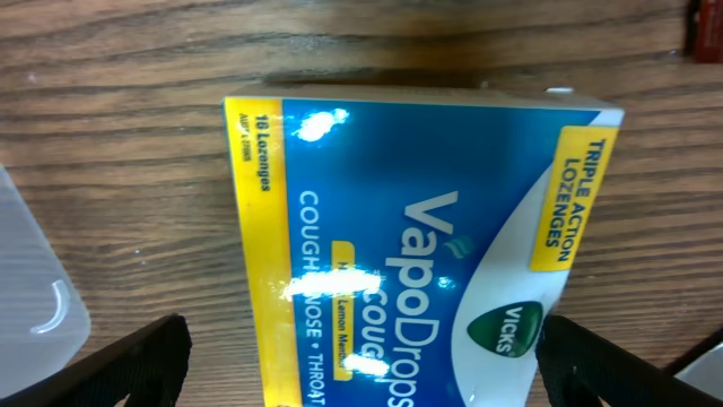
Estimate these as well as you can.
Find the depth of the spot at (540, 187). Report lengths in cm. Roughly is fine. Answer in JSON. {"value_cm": 8}
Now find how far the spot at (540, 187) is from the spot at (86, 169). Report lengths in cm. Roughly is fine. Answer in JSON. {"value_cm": 13}
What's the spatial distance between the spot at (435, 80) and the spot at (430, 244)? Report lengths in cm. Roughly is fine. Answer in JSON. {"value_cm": 4}
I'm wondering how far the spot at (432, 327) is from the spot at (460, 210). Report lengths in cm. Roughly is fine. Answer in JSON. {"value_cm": 3}
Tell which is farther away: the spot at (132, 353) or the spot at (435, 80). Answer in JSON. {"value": "spot at (435, 80)"}
